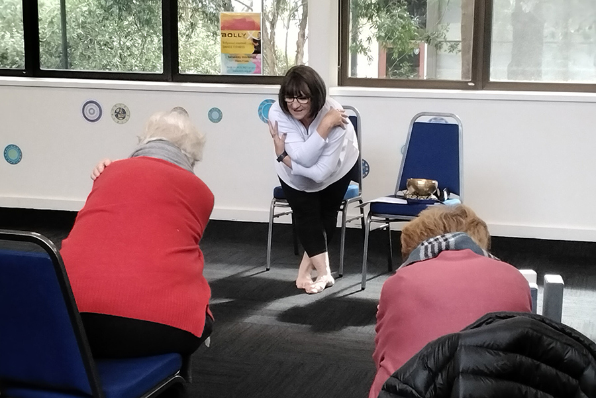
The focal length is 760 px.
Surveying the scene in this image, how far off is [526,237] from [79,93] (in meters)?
3.03

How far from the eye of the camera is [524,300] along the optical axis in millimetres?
1596

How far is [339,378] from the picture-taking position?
269 cm

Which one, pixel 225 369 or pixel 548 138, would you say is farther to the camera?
pixel 548 138

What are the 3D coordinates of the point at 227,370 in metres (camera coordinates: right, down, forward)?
(-0.26, 0.63, 2.77)

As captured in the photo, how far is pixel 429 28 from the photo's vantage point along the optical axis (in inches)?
185

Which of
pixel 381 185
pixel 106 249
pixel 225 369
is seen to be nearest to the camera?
pixel 106 249

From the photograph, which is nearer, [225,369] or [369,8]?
[225,369]

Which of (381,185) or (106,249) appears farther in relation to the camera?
(381,185)

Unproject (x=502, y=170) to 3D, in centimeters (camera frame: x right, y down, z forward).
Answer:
(121, -17, 446)

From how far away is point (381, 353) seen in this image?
176cm

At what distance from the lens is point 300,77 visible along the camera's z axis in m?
3.62

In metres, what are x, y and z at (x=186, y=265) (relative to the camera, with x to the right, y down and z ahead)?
(-0.29, 0.17, 1.95)

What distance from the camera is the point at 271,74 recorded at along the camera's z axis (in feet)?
16.2

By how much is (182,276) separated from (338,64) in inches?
123

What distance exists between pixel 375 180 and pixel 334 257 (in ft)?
2.04

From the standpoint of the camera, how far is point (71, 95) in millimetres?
5090

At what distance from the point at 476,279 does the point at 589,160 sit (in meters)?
3.07

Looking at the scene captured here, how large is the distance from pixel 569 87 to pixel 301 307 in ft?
7.29

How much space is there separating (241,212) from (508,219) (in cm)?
167

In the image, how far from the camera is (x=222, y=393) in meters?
2.58

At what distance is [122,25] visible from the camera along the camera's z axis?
17.0 feet

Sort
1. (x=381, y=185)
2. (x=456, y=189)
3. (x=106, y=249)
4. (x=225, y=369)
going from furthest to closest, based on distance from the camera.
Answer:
(x=381, y=185), (x=456, y=189), (x=225, y=369), (x=106, y=249)
